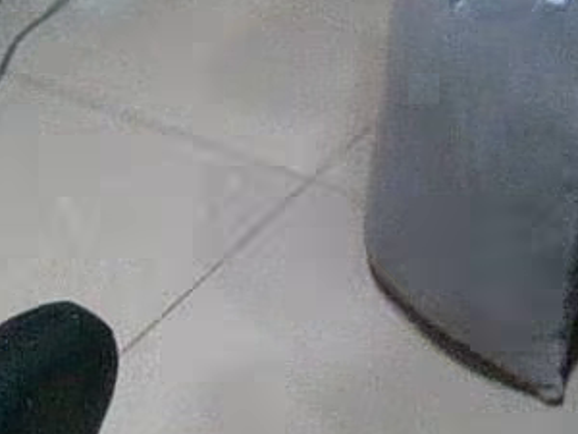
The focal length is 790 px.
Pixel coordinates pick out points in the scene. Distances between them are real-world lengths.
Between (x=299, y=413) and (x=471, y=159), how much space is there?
276mm

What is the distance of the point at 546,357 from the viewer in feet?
2.095

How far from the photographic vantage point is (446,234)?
0.647 metres

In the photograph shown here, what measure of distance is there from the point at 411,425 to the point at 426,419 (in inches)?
0.57

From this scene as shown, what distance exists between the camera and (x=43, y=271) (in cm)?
91.9

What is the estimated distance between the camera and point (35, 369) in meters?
0.079

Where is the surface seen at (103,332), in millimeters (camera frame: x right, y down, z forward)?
(-24, 15, 101)

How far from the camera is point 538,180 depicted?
56.9cm

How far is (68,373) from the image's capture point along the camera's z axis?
0.085 metres

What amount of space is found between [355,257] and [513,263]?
0.843ft

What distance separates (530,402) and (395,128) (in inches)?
10.29

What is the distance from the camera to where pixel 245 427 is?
0.704 meters

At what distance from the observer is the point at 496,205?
597 millimetres

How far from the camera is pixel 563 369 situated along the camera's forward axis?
0.646 meters

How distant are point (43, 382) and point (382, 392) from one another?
0.651m

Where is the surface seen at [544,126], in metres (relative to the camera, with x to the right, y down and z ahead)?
(0.177, -0.062, 0.552)

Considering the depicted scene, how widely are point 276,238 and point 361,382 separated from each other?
0.753 feet

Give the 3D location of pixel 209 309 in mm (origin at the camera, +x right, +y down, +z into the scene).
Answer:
(-83, 98, 828)
